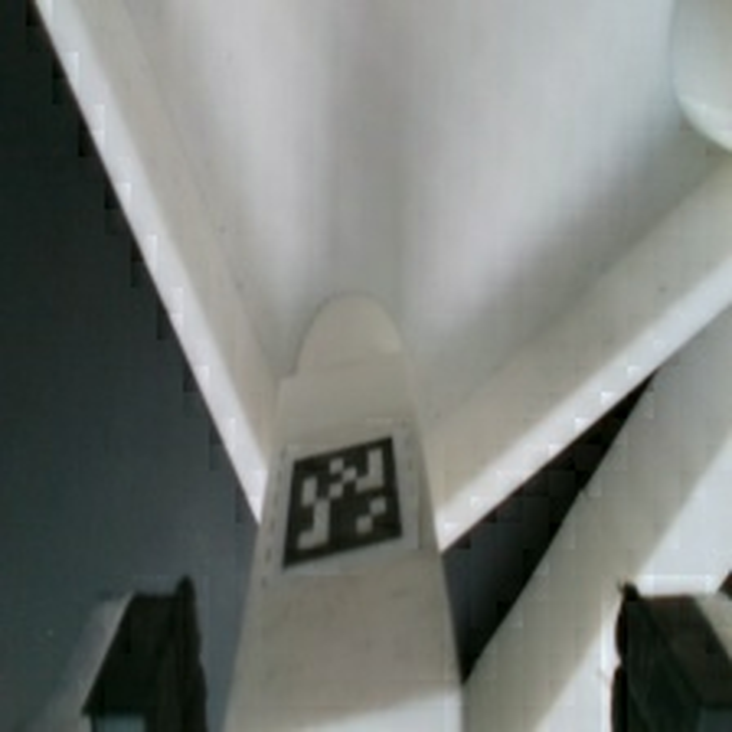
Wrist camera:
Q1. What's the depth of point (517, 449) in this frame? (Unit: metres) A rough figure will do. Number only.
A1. 0.13

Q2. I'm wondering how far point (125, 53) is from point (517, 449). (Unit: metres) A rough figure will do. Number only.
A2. 0.11

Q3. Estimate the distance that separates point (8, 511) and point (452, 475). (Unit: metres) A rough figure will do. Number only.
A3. 0.14

